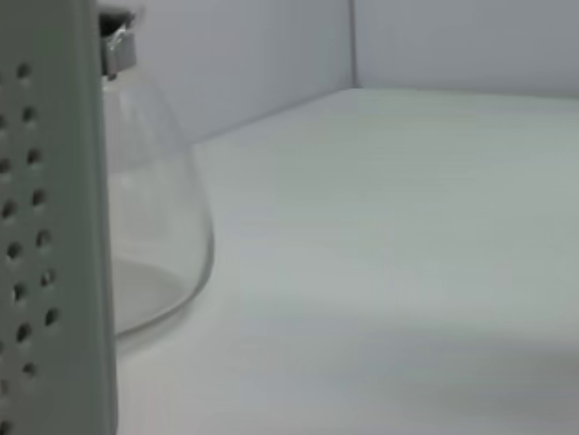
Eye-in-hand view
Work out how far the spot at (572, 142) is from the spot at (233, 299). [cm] Approx. 29.6 cm.
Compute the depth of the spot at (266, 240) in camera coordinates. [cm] Approx. 52.3 cm.
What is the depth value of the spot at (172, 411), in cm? Approx. 36.4 cm.
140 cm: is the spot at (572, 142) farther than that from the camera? No.
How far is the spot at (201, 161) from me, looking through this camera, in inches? Approx. 26.7 in.
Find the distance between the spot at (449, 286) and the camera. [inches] Approx. 17.8 in.
